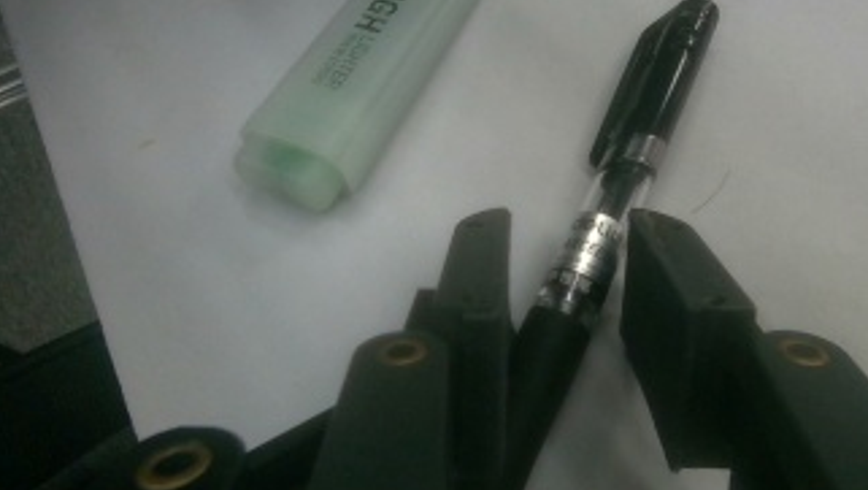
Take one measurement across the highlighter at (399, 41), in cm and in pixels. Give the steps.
Actual span ≈ 2.4 cm
Edges: (349, 0), (431, 68)
Span in pixels = √((431 - 349)² + (68 - 0)²) = 107 px
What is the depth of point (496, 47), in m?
0.144
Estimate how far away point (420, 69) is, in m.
0.131
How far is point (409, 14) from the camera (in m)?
0.132
